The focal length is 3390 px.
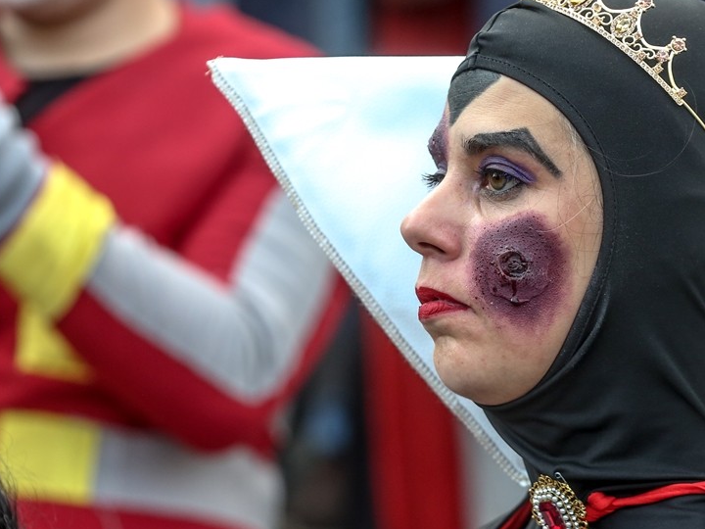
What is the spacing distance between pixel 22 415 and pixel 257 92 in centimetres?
176

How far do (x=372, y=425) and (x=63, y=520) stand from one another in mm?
2147

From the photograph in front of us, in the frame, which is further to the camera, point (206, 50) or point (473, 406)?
point (206, 50)

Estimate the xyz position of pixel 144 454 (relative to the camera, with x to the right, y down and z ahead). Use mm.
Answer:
(-344, 313, 5602)

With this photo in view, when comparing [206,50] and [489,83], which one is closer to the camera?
[489,83]

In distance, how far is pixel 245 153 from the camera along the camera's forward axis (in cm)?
586

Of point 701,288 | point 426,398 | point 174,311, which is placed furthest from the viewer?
point 426,398

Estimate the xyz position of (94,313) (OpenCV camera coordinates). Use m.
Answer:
(-0.41, 0.08, 5.33)

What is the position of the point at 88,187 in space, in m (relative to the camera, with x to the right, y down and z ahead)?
(-0.45, -0.13, 5.77)

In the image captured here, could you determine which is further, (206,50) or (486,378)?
(206,50)

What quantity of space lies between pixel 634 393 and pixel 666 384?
0.03m

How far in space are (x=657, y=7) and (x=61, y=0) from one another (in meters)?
2.75

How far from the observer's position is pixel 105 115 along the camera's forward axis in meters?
5.89

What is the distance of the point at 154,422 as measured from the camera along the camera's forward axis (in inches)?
218

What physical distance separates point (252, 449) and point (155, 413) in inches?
18.4

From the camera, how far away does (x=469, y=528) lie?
24.4ft

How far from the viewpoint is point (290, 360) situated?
576 centimetres

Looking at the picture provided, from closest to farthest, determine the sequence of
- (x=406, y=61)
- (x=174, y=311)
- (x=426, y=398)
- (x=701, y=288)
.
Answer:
(x=701, y=288)
(x=406, y=61)
(x=174, y=311)
(x=426, y=398)

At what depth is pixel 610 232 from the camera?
325 cm

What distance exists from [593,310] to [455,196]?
0.19 m

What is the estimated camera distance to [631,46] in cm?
330

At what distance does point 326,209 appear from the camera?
3860 millimetres

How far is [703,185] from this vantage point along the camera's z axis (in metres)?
3.27
